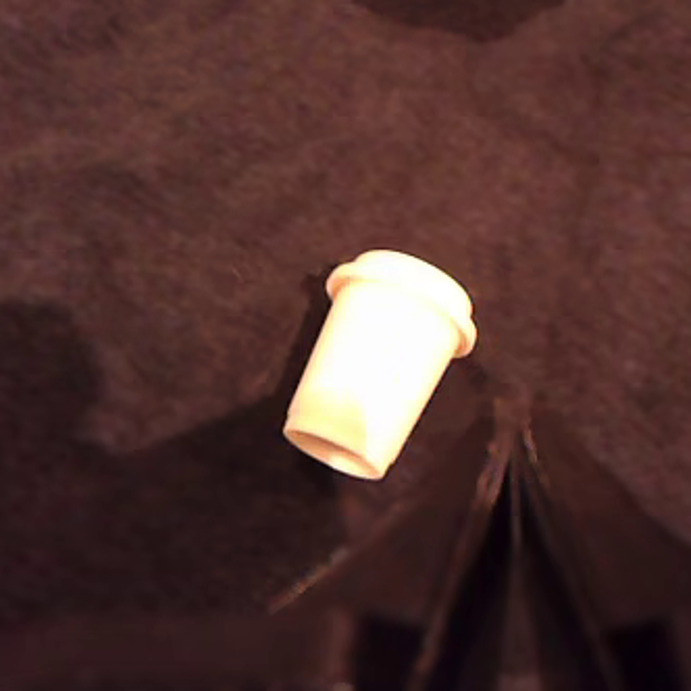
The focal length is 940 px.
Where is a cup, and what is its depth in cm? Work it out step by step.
Location: (398, 319)
Edges: (307, 453), (431, 266)
Size in pixels = √((431 - 307)² + (453 - 266)²) = 224 px
Actual size ≈ 4.9 cm
Depth = focal length · actual size / size in pixels = 940 · 4.9 / 224 = 20.6 cm
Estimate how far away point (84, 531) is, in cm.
19.4
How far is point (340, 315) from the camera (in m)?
0.21
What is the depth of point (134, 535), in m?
0.20
